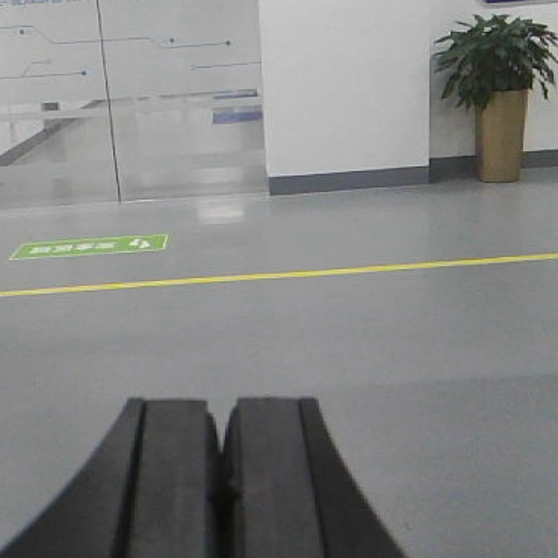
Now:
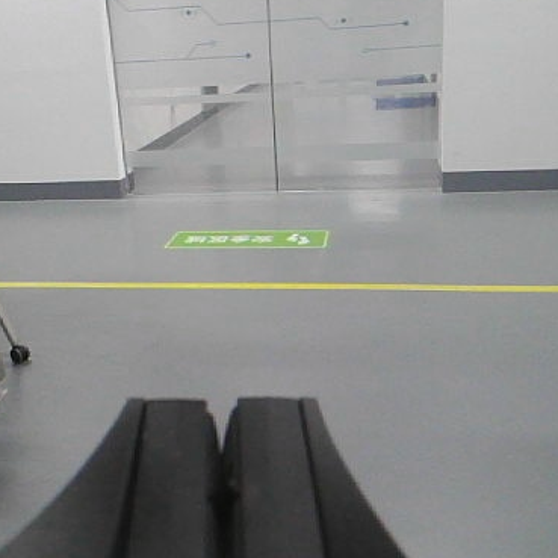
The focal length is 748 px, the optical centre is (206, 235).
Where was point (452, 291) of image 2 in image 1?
[280, 279]
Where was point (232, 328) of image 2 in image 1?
[82, 327]
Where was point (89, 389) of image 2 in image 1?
out of view
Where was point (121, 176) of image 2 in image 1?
out of view
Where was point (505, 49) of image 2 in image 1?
[315, 65]
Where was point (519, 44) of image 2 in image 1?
[326, 61]
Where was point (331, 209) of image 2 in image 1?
[171, 215]
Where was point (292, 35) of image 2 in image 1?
[125, 53]
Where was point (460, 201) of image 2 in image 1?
[285, 202]
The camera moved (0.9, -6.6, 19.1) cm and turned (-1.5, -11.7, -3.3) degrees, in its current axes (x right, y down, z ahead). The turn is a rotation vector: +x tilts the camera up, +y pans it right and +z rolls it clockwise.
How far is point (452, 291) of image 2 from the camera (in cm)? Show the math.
Same point in image 1: (280, 279)
Lens distortion: small
With the camera's turn undone = (280, 279) rotated by (1.5, 11.7, 3.3) degrees = (437, 270)
Disparity in y = 270 - 291 = -21 px
Pixels from centre = 270 - 235 = 35 px
Depth = (focal length · move down - pixels from centre · move ahead) / disparity = (748 · (-6.6) - 35 · 19.1) / (-21) = (-4936.8 - 668.5) / (-21) = -5605.3 / (-21) = 266.9 cm
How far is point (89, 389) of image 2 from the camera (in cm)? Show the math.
Same point in image 1: out of view, so can't triangulate
Depth by eye ≈ 209.6 cm
